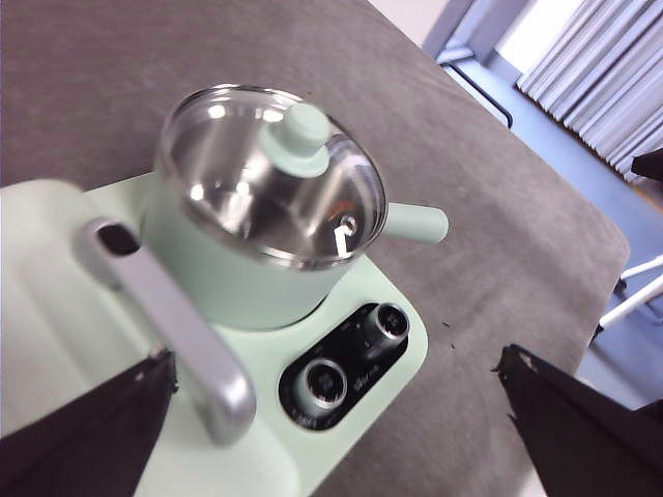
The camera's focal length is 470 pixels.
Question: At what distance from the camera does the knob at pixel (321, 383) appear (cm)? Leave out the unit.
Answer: 31.6

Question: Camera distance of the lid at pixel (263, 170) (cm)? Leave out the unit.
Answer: 29.9

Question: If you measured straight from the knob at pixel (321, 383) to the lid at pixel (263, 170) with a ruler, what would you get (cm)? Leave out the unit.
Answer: 14.6

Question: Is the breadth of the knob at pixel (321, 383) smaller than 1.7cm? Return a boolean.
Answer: false

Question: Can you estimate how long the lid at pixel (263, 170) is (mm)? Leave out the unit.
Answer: 151

